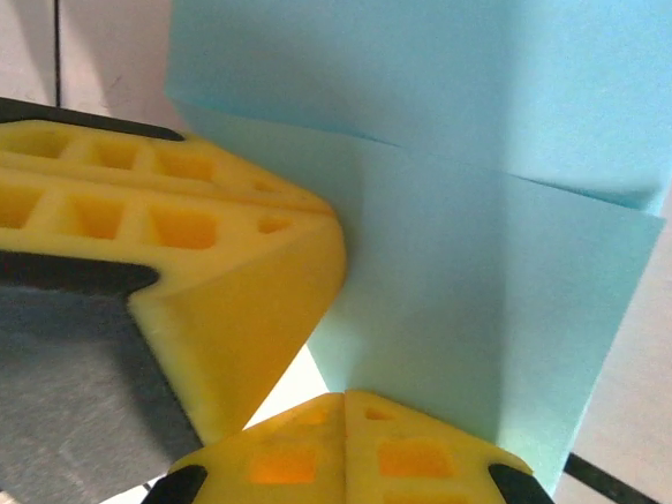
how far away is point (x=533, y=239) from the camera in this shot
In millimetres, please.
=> approx. 68 millimetres
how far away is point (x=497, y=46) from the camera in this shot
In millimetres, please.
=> approx. 66 millimetres
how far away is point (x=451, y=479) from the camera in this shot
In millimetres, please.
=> approx. 61 millimetres
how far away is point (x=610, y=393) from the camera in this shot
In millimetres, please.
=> approx. 66 millimetres
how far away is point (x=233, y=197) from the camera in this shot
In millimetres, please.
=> approx. 75 millimetres
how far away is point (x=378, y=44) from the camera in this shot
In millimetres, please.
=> approx. 77 millimetres
